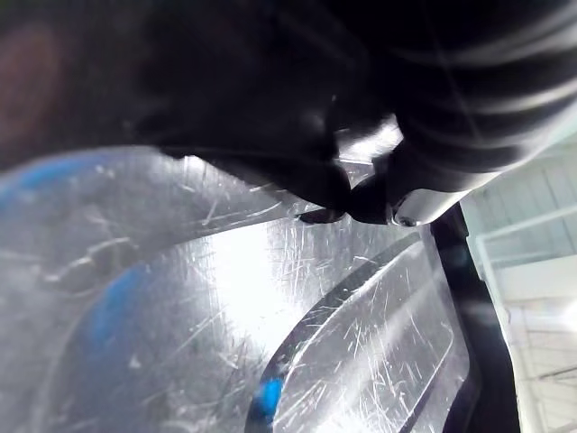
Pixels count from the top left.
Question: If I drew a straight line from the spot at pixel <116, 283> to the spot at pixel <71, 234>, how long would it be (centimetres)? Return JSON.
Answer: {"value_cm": 1.6}

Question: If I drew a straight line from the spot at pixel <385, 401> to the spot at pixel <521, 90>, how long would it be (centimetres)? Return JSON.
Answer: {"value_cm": 13.7}

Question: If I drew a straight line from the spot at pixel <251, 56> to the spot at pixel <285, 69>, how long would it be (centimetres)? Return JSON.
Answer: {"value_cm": 1.1}

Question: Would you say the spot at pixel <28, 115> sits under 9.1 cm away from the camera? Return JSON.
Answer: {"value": true}

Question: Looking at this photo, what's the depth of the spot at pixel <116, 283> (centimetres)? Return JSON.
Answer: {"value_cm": 7.0}

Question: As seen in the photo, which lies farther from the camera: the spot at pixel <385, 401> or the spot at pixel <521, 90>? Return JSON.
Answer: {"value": "spot at pixel <385, 401>"}

